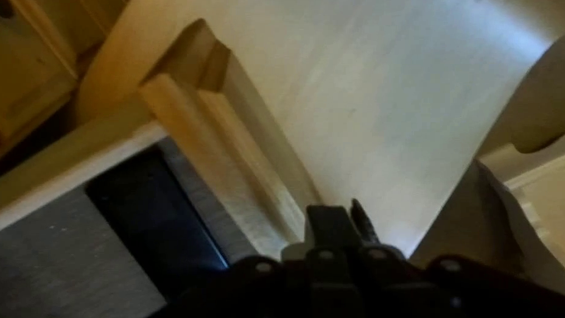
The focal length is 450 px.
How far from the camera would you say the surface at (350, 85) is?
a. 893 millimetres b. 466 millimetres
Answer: b
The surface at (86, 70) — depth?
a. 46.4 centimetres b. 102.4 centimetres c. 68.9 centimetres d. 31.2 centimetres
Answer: a
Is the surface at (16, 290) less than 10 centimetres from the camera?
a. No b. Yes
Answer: a
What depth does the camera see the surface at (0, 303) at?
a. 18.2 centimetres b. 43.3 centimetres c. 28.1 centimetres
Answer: c
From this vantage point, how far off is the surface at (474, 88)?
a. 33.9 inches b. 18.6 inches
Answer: b
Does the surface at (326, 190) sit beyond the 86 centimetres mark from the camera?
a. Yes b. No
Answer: b
